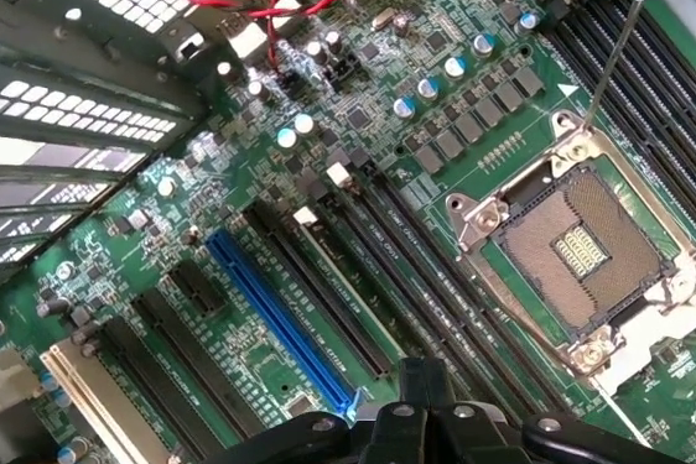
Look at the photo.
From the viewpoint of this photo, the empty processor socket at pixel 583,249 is 20.3 centimeters away.
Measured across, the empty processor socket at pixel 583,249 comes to 4.9 centimeters.
